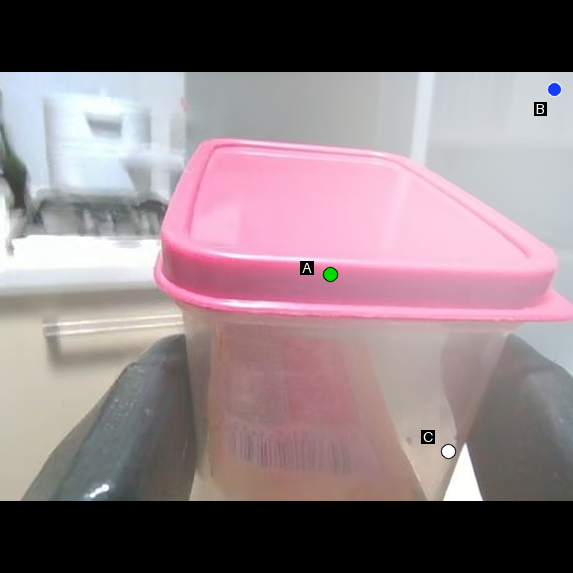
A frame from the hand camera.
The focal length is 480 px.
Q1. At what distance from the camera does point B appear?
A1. 401 millimetres

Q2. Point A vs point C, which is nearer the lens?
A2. point A

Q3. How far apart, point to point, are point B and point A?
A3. 434 millimetres

